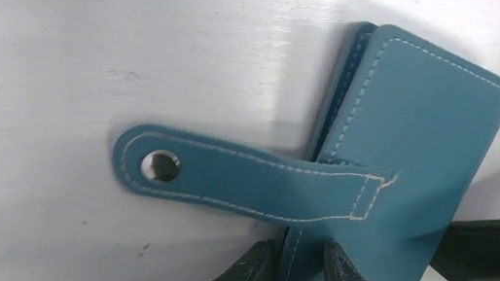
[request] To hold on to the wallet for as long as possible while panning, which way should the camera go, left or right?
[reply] Right.
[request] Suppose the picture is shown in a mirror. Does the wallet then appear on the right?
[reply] No.
